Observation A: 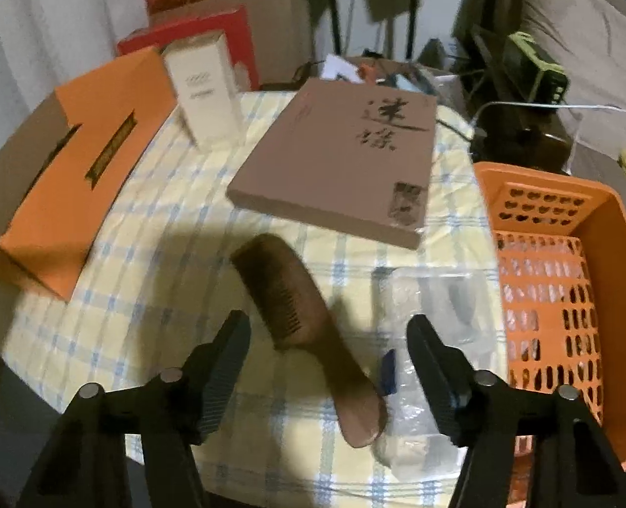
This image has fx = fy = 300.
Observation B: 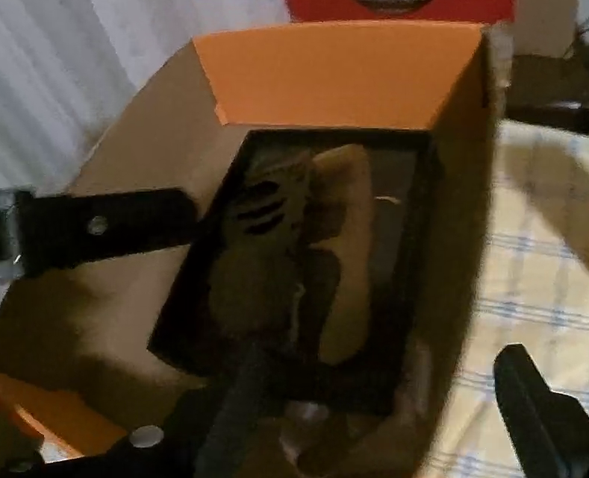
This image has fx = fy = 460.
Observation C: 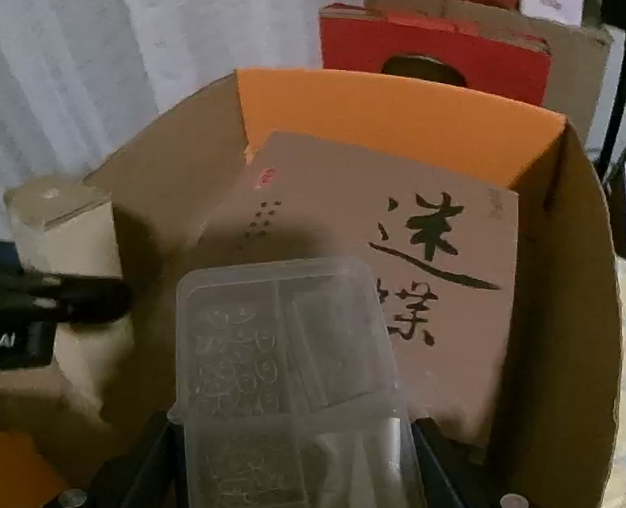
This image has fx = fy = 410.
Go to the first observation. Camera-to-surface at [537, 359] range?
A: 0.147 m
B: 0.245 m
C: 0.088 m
B
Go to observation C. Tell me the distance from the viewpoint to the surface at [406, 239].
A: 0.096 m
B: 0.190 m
B
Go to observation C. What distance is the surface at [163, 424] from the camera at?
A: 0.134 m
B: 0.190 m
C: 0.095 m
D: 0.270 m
C
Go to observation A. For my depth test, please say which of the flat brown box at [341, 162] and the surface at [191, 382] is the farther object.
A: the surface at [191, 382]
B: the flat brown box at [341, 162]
B
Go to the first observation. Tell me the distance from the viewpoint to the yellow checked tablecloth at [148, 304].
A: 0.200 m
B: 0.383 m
A
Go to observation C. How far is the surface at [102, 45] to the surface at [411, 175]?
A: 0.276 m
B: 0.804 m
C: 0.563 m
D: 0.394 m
A
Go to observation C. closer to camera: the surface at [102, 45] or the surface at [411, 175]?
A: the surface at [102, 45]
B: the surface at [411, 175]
B
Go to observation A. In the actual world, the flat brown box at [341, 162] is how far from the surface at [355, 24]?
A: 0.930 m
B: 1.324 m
A
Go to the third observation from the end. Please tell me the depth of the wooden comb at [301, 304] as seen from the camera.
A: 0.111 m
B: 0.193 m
B
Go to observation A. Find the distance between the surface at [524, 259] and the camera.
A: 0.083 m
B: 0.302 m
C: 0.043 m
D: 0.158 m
B
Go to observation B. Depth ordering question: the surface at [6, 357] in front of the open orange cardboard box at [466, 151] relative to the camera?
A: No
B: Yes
B
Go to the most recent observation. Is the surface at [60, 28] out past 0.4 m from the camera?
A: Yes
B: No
B
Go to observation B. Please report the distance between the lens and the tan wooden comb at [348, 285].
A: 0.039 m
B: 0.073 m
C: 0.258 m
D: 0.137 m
C
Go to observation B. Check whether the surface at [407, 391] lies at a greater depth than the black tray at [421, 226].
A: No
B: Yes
A
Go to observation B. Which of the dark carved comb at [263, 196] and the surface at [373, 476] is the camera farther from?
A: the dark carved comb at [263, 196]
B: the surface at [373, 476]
A
